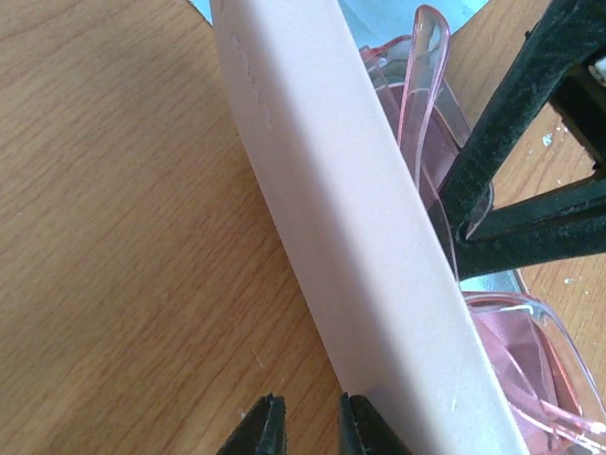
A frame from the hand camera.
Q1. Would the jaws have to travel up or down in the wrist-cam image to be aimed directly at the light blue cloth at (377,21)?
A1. Up.

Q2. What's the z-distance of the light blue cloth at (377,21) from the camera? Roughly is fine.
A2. 7 inches.

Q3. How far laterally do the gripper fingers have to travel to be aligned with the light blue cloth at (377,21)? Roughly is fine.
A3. 1 inch right.

